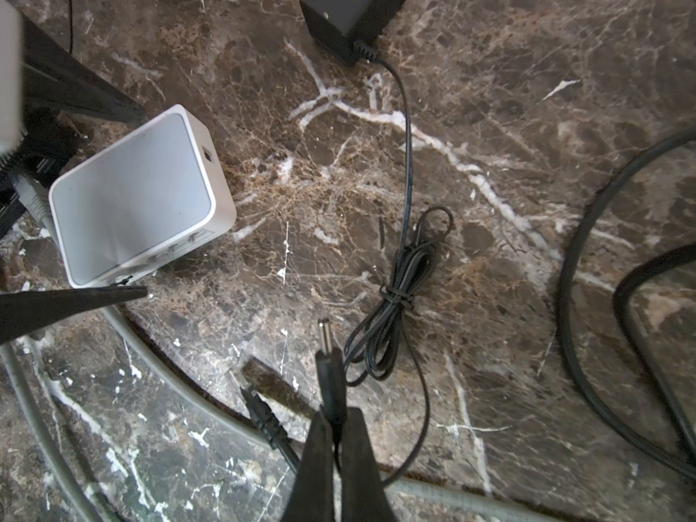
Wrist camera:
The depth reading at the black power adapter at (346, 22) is 0.148 metres.
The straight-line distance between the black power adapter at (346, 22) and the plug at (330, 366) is 0.156 metres.
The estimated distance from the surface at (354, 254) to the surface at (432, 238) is 0.043 metres.
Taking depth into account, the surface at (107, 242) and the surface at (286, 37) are 0.158 metres apart.
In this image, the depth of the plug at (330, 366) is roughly 0.081 metres.
